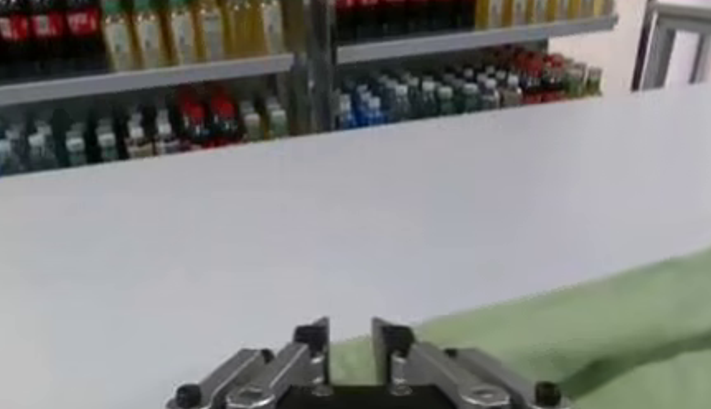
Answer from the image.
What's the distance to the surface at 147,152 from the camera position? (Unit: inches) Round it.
51
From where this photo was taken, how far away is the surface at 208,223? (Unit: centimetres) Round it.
42
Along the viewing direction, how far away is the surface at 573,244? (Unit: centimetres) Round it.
39
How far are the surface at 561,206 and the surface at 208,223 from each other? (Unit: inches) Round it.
11
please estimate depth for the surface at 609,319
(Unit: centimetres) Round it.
31
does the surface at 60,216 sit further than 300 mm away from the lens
yes
